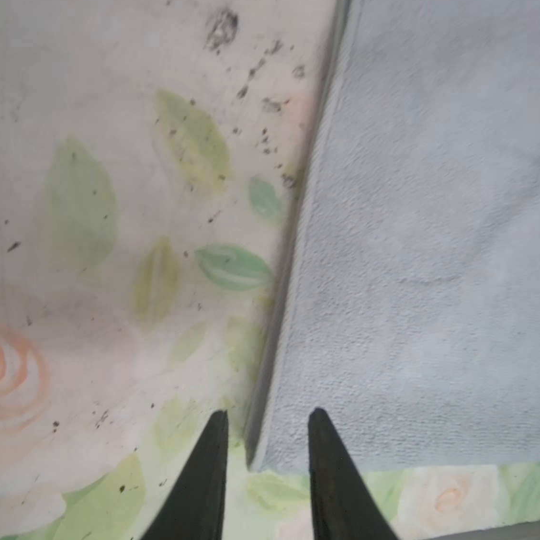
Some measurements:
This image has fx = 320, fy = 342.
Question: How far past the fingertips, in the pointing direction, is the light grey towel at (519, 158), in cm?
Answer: 13

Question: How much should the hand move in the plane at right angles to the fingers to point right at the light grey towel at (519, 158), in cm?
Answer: 15 to the right, then 5 up

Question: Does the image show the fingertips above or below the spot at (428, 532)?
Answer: above

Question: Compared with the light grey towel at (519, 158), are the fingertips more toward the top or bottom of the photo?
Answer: bottom

